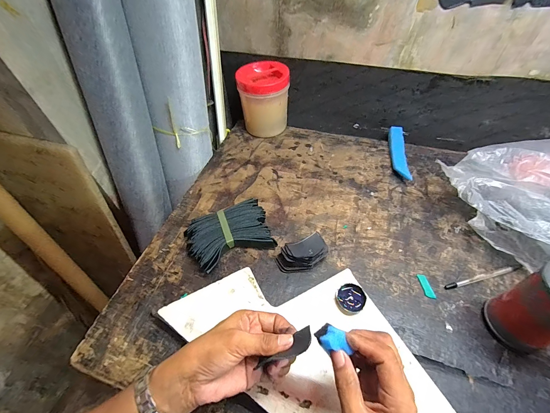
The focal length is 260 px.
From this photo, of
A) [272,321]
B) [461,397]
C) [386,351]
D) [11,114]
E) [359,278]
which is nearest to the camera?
[386,351]

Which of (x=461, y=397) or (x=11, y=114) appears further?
(x=11, y=114)

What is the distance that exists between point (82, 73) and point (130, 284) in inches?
14.44

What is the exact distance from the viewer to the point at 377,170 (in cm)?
58.2

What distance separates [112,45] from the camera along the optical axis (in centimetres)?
43.5

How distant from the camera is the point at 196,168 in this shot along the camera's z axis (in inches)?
23.76

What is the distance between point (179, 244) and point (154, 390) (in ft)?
0.85

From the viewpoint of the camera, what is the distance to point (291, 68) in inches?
25.30

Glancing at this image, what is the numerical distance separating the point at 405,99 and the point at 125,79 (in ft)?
1.89

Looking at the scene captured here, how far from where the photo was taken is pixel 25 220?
0.66 meters

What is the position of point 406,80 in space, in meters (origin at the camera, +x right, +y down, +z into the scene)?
(0.285, -0.273, 0.570)

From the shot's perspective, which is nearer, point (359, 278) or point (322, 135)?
point (359, 278)

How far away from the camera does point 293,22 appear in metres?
0.57

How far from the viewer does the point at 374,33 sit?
0.53 metres

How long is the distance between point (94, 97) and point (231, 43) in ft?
1.14

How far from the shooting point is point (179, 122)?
532mm

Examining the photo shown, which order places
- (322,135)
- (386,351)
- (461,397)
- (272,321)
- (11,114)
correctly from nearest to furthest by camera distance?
1. (386,351)
2. (272,321)
3. (461,397)
4. (11,114)
5. (322,135)

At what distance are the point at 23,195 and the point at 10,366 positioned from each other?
22.10 inches

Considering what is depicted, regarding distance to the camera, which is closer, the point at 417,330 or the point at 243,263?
the point at 417,330

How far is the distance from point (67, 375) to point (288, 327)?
1.12 m

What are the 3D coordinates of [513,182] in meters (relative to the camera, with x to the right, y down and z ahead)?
(0.327, -0.033, 0.361)

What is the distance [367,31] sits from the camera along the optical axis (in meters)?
0.54

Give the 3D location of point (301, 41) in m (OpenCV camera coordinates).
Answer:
(0.060, -0.371, 0.592)
